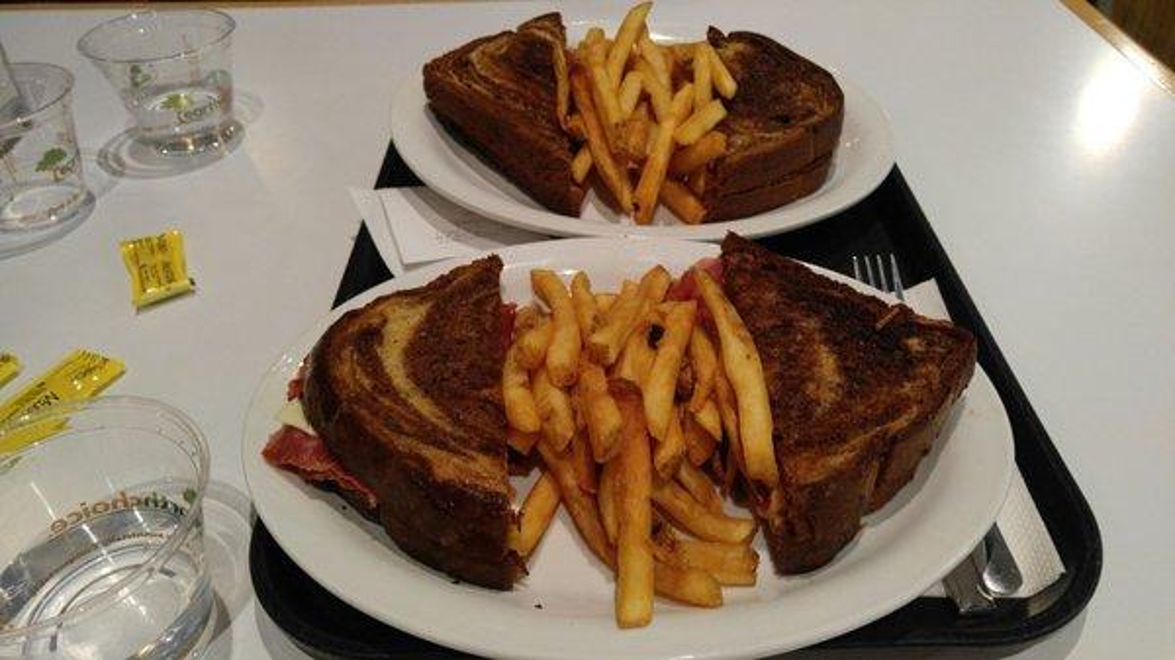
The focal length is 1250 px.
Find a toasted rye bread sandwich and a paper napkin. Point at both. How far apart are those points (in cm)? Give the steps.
Toasted rye bread sandwich: pixel (839, 398), depth: about 49.1 cm
Paper napkin: pixel (1017, 500), depth: about 49.1 cm
Offset in the image plane: about 8.1 cm
Depth offset = 49.1 - 49.1 = 0.0 cm
Straight-line distance = sqrt(offset in the image plane^2 + depth offset^2) = sqrt(8.1^2 + 0.0^2) = 8.1 cm
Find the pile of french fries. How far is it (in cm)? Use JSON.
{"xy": [639, 431], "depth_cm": 48.1}
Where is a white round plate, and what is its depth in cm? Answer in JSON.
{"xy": [596, 216], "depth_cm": 68.4}
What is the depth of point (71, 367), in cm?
56.8
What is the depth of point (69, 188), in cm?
69.3
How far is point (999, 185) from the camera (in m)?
0.711
